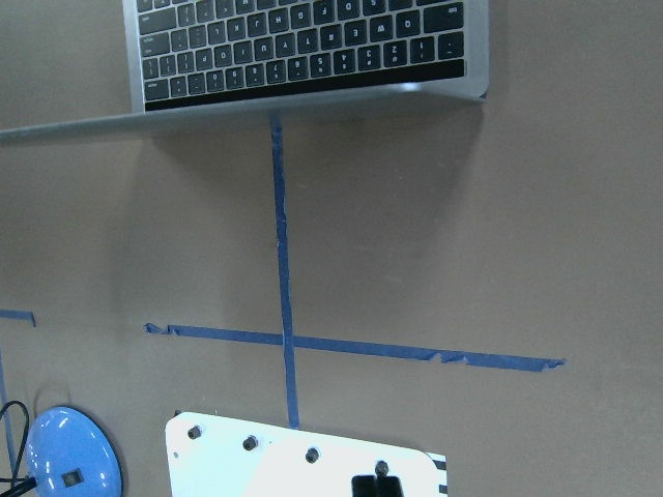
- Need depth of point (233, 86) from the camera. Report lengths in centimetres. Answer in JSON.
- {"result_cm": 38.5}
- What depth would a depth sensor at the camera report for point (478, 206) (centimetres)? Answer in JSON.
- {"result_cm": 33.4}
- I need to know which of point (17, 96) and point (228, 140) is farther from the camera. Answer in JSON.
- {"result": "point (17, 96)"}
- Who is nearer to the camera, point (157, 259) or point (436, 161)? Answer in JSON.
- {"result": "point (436, 161)"}
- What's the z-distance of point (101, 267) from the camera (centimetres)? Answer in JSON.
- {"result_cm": 48.5}
